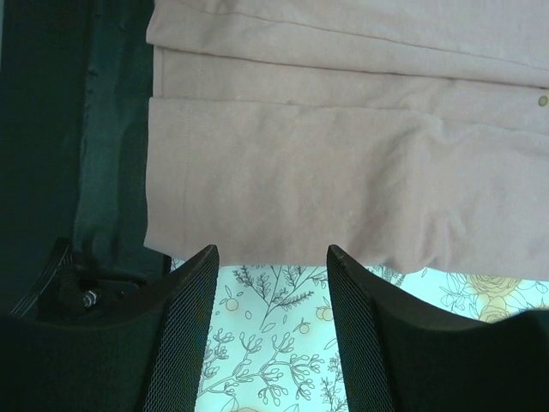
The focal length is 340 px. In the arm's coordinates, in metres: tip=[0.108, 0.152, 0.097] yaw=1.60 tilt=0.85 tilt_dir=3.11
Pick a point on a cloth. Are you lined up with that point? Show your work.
Cloth: pixel (288, 150)
Where the gripper would land if it went straight down: (264, 233)
Gap right in the image ≈ 0.016 m
Gap up in the image ≈ 0.058 m
Image right, in the arm's axes = (cos(yaw), sin(yaw)) = (cos(1.60), sin(1.60)) = (-0.029, 1.000)
Image up, in the arm's axes = (-sin(yaw), cos(yaw)) = (-1.000, -0.029)
Move = gap right × image right + gap up × image up = 0.016 × (-0.029, 1.000) + 0.058 × (-1.000, -0.029) = (-0.058, 0.014) m
Target = tip + move = (0.108, 0.152) + (-0.058, 0.014) = (0.050, 0.166) m
Distance to move = √((-0.058)² + 0.014²) = 0.060 m
Lined up (within 0.02 m)? 0.060 ≥ 0.02, so no
